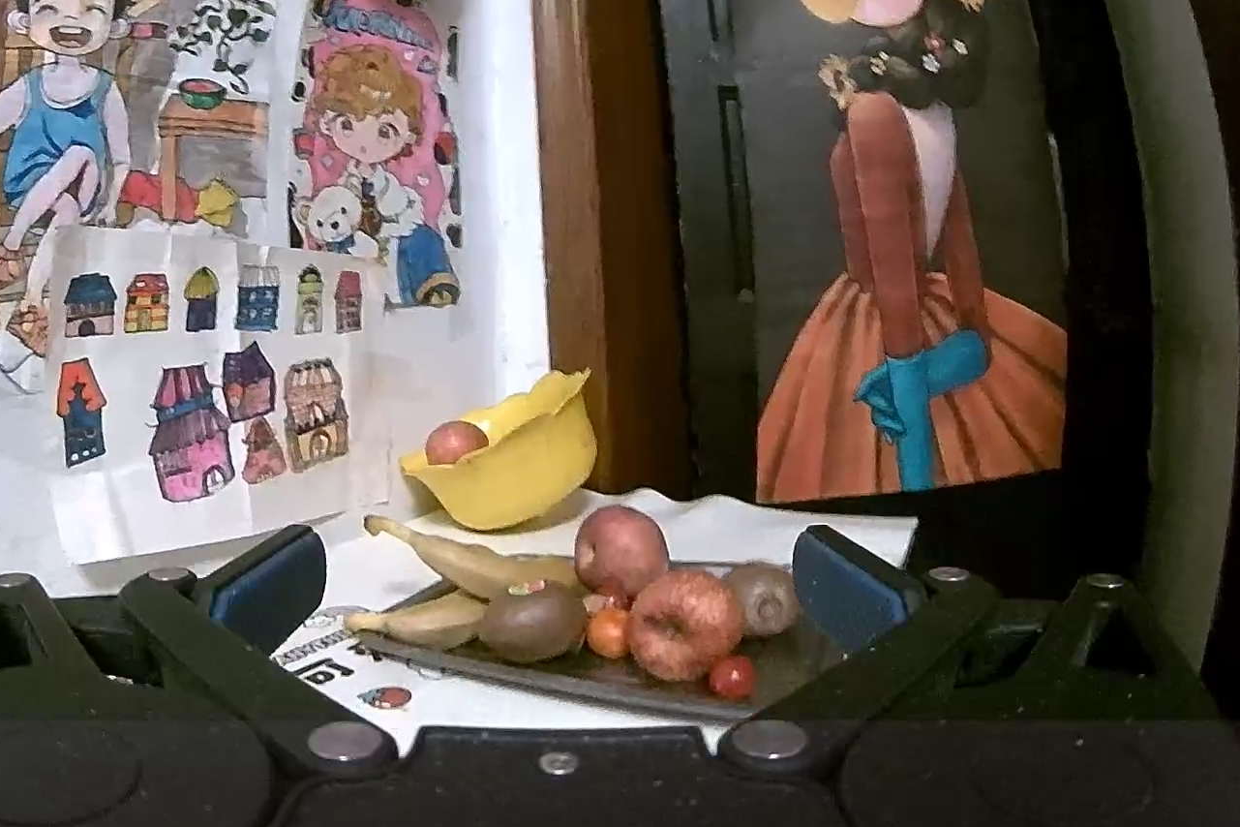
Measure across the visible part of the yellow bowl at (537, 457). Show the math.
Actual size ≈ 16.8 cm
Edge pixels: (436, 496), (589, 421)
Size in pixels = √((589 − 436)² + (496 − 421)²) = 170 px
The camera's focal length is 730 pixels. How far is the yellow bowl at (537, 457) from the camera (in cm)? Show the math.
Depth = focal length × actual size / size in pixels = 730 × 16.8 / 170 = 72.1 cm
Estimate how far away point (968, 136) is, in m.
1.04
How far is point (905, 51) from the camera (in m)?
1.03
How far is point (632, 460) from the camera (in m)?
0.94
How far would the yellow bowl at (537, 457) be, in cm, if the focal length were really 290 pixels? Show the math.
Depth = focal length × actual size / size in pixels = 290 × 16.8 / 170 = 28.7 cm
